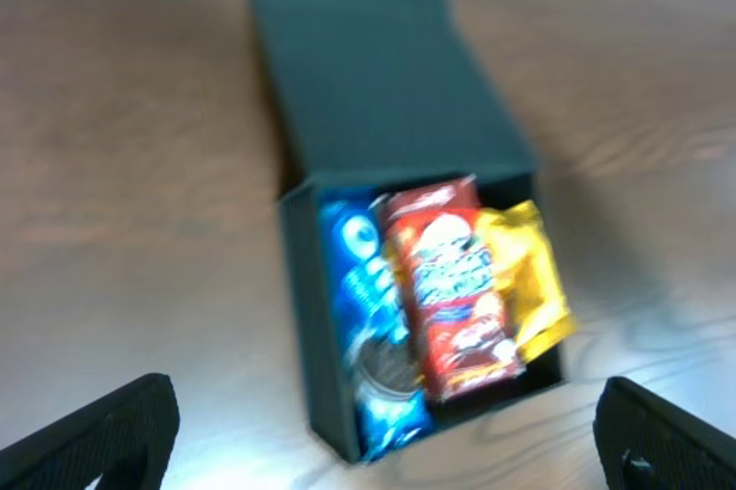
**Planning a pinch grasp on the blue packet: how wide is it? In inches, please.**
about 1.8 in

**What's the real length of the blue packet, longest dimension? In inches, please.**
about 6.4 in

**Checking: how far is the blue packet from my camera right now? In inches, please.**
about 11.7 in

